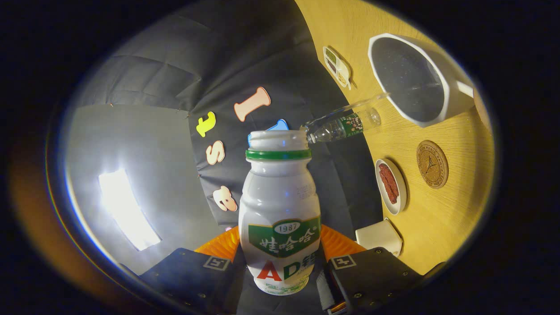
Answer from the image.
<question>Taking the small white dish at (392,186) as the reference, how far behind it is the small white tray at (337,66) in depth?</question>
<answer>67 mm.</answer>
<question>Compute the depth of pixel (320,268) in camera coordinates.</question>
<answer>65 mm.</answer>
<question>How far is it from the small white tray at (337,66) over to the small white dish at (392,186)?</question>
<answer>430 mm.</answer>
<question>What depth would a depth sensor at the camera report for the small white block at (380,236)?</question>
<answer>317 mm.</answer>
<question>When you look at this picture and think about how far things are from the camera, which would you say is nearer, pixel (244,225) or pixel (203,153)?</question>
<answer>Pixel (244,225).</answer>
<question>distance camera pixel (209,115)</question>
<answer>993 mm.</answer>
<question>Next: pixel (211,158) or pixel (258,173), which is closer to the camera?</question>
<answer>Pixel (258,173).</answer>
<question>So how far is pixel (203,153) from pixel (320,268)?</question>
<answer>1224 mm.</answer>
